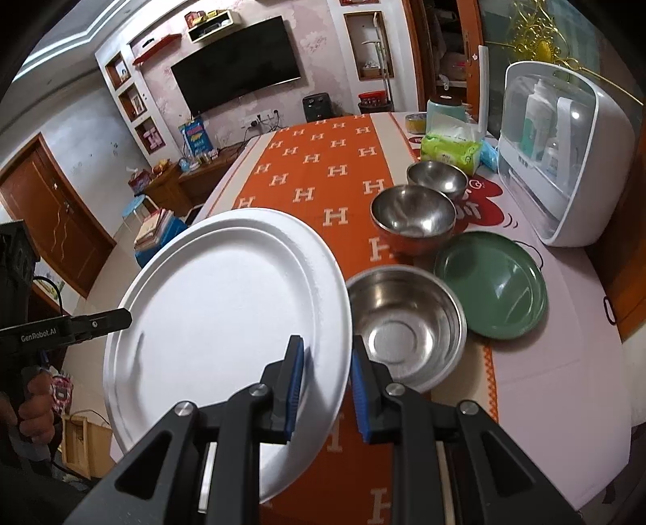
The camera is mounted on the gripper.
Operator: Distance of the spot at column 224, row 302 from camera < 7cm? Return JSON.
Robot: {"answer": false}
Operator: Would you say the spot at column 213, row 130 is behind the spot at column 284, row 86, depth-wise, from the camera's view? Return JSON.
Robot: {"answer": true}
Operator: What's the range from the camera to the spot at column 433, row 366, in cm? Return JSON.
Robot: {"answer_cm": 22.4}
Operator: the spot at column 259, row 402 or the spot at column 306, row 101 nearer to camera
Return JSON.
Robot: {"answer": "spot at column 259, row 402"}
Operator: How far are the spot at column 224, row 302 and the spot at column 306, row 101 from each other, in cm? Return JSON.
Robot: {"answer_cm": 196.7}
Operator: For this image, determine the depth of the spot at column 488, row 120. Give it in cm. Return JSON.
Robot: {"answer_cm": 51.0}
Operator: What's the spatial distance between the spot at column 213, row 130 and the spot at column 259, row 402, in cm? Return JSON.
Robot: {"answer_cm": 260.4}
